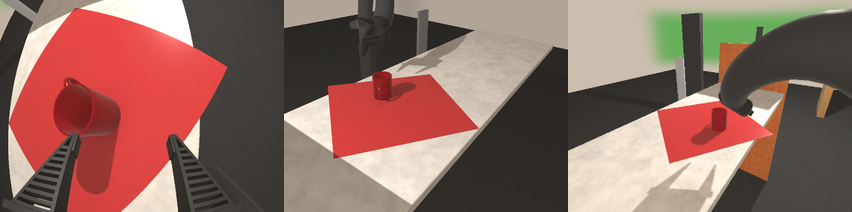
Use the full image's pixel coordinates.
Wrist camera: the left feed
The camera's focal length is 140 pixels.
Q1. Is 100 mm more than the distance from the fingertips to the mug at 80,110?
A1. nope

